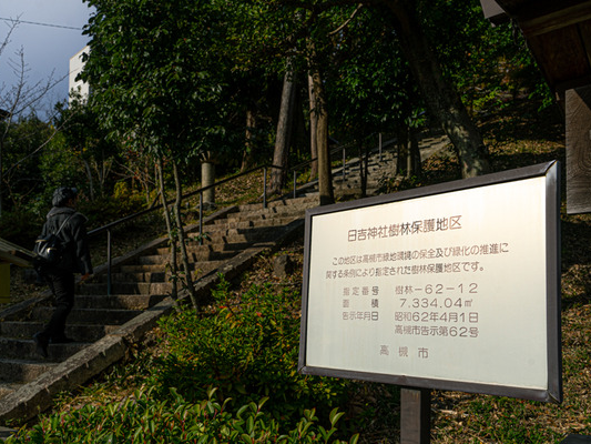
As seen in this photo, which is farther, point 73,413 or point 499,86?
point 499,86

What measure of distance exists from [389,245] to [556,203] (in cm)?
78

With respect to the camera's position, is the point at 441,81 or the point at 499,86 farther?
the point at 499,86

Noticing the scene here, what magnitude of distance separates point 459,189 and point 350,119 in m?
10.5

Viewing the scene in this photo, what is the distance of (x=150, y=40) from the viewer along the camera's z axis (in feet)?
23.9

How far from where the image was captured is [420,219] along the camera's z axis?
2530 millimetres

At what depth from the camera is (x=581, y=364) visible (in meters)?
5.36

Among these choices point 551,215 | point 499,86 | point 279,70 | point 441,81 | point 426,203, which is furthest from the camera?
point 499,86

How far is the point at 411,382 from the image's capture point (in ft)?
7.84

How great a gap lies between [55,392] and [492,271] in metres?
4.93

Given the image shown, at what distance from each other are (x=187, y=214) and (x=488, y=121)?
14.7m

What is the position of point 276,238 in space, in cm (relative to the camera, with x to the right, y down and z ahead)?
(-32, 27, 937)

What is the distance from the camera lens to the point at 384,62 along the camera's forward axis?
38.8 ft

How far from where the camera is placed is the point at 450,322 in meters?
2.31

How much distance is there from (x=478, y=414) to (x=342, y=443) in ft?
8.11

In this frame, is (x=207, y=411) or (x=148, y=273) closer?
(x=207, y=411)

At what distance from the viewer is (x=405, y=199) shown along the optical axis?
2.63 m

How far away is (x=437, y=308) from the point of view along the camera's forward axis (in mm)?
2360

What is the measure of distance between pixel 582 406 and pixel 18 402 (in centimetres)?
515

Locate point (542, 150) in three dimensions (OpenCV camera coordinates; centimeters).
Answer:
(753, -218, 1688)

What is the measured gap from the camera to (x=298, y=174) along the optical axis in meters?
18.3

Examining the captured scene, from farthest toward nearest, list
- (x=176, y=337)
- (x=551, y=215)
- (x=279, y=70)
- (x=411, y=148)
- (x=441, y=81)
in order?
(x=411, y=148) → (x=279, y=70) → (x=441, y=81) → (x=176, y=337) → (x=551, y=215)

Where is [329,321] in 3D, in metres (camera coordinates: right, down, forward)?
(0.18, 0.51, 2.84)
